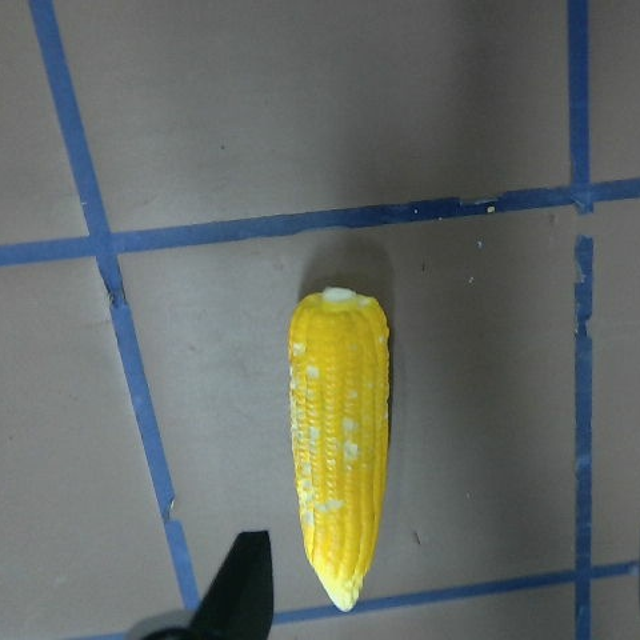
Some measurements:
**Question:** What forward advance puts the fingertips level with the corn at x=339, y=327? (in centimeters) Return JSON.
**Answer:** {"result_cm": 12.2}

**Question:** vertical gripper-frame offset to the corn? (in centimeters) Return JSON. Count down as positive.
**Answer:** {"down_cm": -4.2}

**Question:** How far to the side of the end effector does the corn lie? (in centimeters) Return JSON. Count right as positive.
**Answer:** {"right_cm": -4.2}

